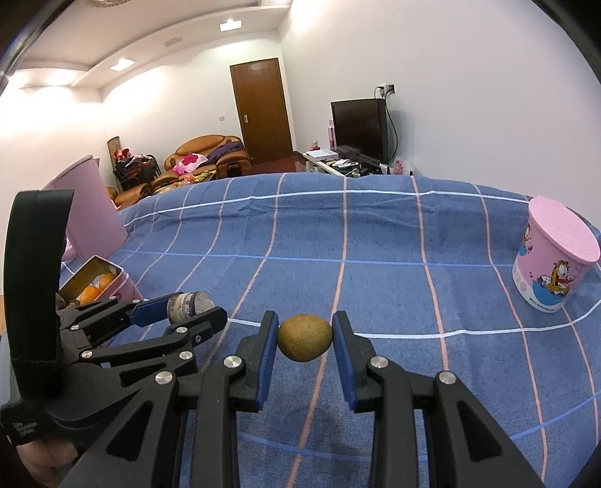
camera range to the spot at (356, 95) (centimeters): 157
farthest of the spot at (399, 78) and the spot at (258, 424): spot at (399, 78)
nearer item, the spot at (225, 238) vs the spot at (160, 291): spot at (160, 291)
